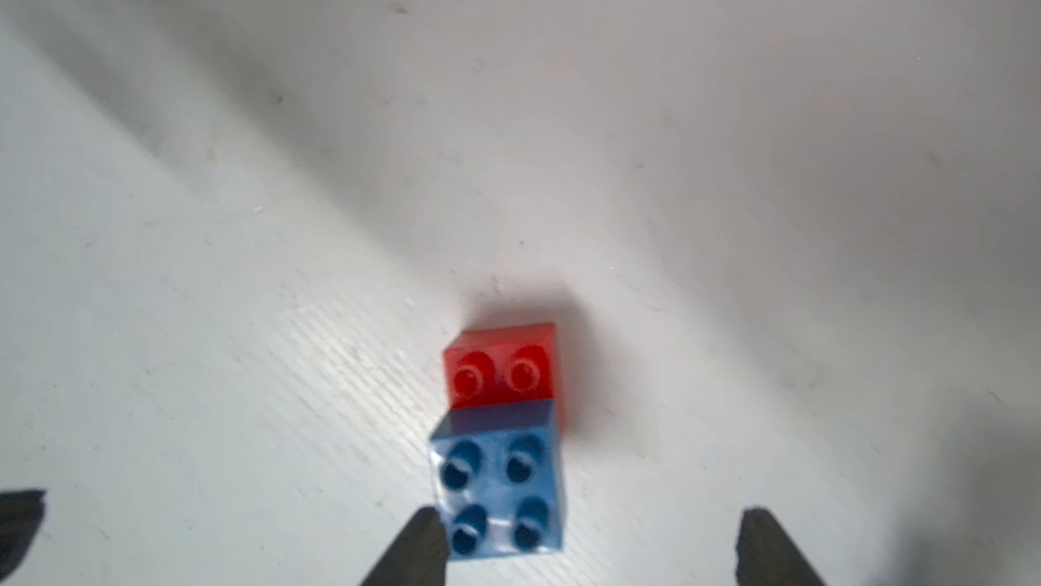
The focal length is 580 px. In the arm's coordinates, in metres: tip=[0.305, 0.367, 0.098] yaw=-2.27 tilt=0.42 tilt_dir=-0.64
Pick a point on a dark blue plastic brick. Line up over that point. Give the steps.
Dark blue plastic brick: at (496, 448)
Going straight down, the gripper lands at: (587, 378)
Error right in the picture: about -0.023 m
Error up in the picture: about -0.006 m
Picture right, in the arm's axes = (cos(yaw), sin(yaw)) = (cos(-2.27), sin(-2.27)) = (-0.644, -0.765)
Picture up, in the arm's axes = (-sin(yaw), cos(yaw)) = (0.765, -0.644)
Move = error right * picture right + error up * picture up = -0.023 * (-0.644, -0.765) + (-0.006) * (0.765, -0.644) = (0.010, 0.021) m
New position = tip + move = (0.305, 0.367) + (0.010, 0.021) = (0.315, 0.388) m
Length of the move = sqrt(0.010^2 + 0.021^2) = 0.023 m
Already lined up (within 0.02 m)? 0.023 >= 0.02, so no
